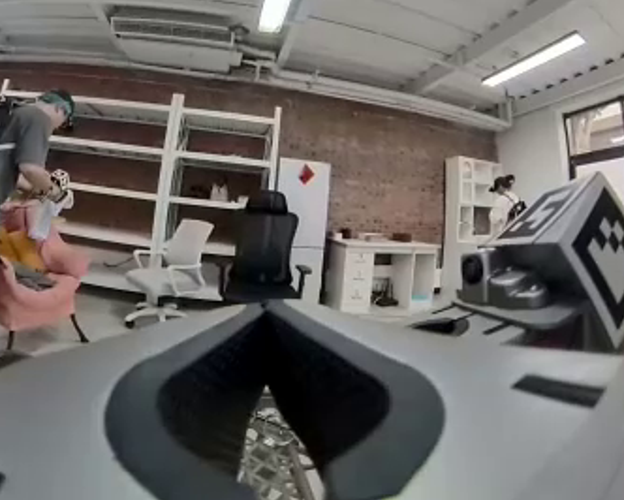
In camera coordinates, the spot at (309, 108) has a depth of 2.95 meters.
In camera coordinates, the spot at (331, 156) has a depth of 3.13 meters.
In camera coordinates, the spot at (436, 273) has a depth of 3.76 meters.
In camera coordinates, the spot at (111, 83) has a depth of 2.13 meters.
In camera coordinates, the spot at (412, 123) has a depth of 3.46 meters.
